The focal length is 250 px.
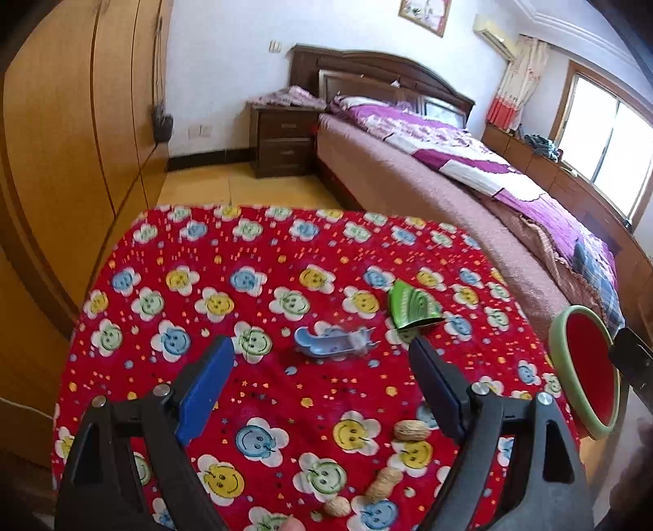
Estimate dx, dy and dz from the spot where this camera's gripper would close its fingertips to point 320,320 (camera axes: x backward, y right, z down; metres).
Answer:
(-0.101, -0.002, 0.012)

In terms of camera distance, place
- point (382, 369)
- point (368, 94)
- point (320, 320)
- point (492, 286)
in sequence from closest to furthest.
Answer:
point (382, 369) → point (320, 320) → point (492, 286) → point (368, 94)

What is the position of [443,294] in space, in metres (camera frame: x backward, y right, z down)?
(-0.281, 0.146, 0.030)

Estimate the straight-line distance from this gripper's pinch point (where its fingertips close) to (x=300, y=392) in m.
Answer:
0.079

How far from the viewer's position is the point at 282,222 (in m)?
0.330

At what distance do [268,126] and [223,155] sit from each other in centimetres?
50.2

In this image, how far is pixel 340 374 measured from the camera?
196 mm

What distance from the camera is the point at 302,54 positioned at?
4.288ft

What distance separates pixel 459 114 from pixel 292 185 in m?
2.092

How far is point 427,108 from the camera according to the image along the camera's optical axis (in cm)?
188.9

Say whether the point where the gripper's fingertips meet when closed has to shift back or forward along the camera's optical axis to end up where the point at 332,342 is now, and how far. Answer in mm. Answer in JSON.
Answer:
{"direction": "forward", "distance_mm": 78}

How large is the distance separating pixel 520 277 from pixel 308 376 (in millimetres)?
681

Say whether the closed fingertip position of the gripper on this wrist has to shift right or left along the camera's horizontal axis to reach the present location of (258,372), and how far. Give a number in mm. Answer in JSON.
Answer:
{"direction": "left", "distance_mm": 52}

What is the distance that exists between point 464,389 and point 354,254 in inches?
9.67

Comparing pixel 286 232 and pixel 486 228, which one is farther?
pixel 486 228

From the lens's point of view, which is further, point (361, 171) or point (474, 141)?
point (474, 141)

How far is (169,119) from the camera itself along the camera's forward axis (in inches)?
41.21

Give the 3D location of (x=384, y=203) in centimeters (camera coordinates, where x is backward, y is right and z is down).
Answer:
(-104.4, 26.3, -28.9)

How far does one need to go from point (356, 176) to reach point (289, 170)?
2.047 feet

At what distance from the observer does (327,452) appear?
0.481 ft

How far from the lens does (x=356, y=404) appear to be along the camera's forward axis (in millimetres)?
177

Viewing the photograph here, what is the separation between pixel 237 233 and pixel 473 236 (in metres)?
0.698

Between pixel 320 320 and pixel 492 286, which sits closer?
pixel 320 320

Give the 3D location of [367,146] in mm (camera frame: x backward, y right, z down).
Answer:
(-1122, 218, -614)

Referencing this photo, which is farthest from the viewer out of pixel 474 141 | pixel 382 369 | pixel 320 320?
pixel 474 141

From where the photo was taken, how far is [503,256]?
60.5 cm

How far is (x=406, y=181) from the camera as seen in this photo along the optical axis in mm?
907
